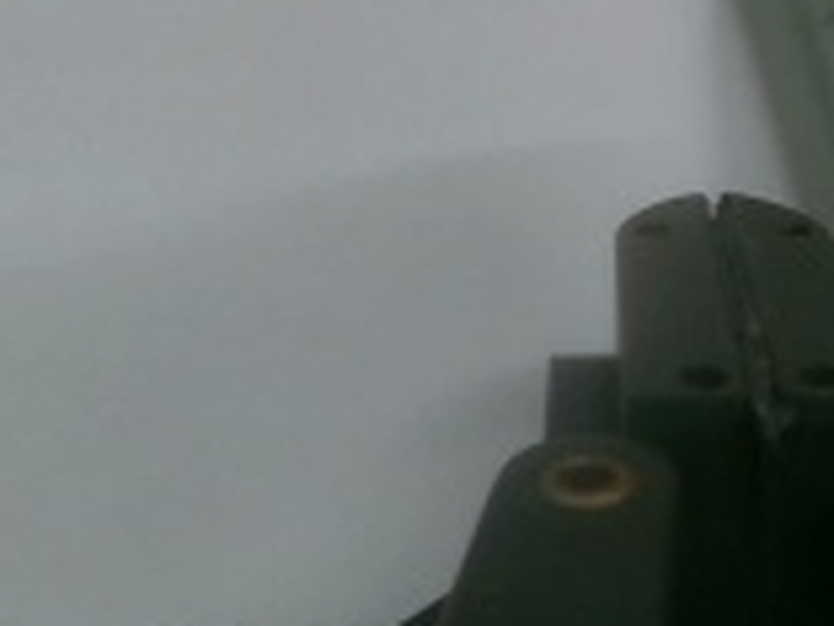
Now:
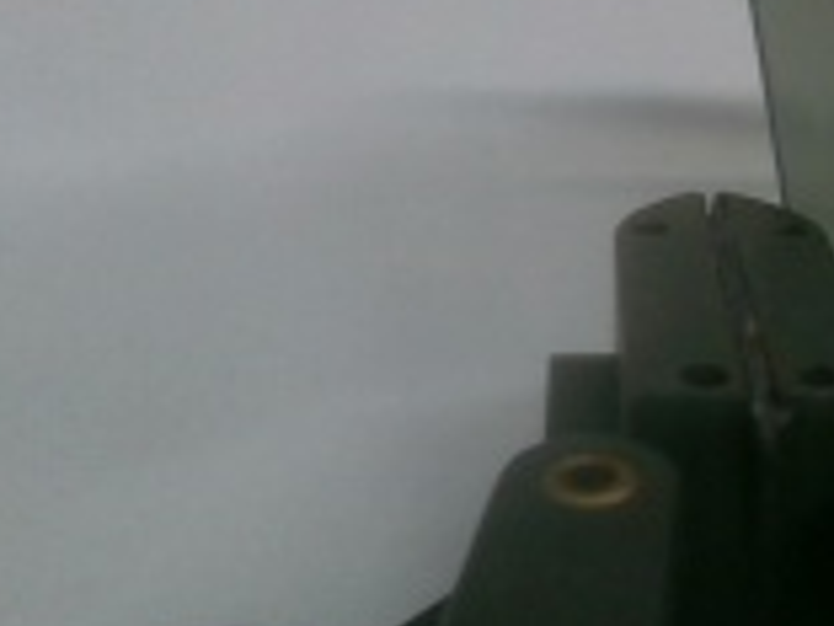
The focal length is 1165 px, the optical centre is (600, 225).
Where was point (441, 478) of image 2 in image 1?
[460, 437]
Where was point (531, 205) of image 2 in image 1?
[552, 146]
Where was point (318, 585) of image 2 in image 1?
[332, 553]
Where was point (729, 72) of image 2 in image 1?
out of view
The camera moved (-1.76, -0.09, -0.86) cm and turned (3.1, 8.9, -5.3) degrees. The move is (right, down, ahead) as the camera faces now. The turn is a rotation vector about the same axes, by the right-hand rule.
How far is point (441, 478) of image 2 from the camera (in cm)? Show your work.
Same point in image 1: (460, 437)
Lens distortion: small
Without the rotation = (460, 437) rotated by (-3.1, -8.9, 5.3) degrees = (246, 488)
Disparity in x = 246 - 441 = -195 px
Pixels from centre = 246 - 600 = -354 px
Depth = (focal length · move right - pixels from centre · move ahead) / disparity = (1165 · (-1.76) - (-354) · (-0.86)) / (-195) = (-2050.4 - 304.44) / (-195) = -2354.84 / (-195) = 12.1 cm
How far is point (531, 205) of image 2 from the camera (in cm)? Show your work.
Same point in image 1: (552, 146)
Lens distortion: small
Without the rotation = (552, 146) rotated by (-3.1, -8.9, 5.3) degrees = (373, 196)
Disparity in x = 373 - 531 = -158 px
Pixels from centre = 373 - 600 = -227 px
Depth = (focal length · move right - pixels from centre · move ahead) / disparity = (1165 · (-1.76) - (-227) · (-0.86)) / (-158) = (-2050.4 - 195.22) / (-158) = -2245.62 / (-158) = 14.2 cm
